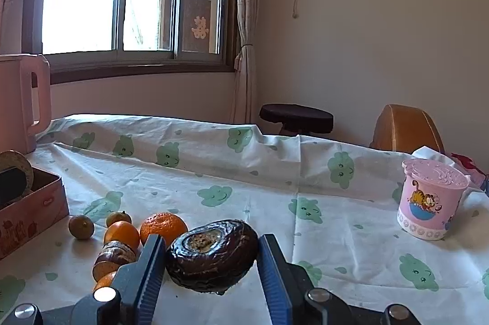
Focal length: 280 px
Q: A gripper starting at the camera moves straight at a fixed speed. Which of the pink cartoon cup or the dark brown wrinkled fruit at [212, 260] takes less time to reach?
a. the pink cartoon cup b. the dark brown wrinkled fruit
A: b
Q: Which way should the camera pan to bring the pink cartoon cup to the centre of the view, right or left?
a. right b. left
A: a
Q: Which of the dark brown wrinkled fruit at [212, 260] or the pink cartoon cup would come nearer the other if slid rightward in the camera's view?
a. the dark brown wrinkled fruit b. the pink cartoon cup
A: a
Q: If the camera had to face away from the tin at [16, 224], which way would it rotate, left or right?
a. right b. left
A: a
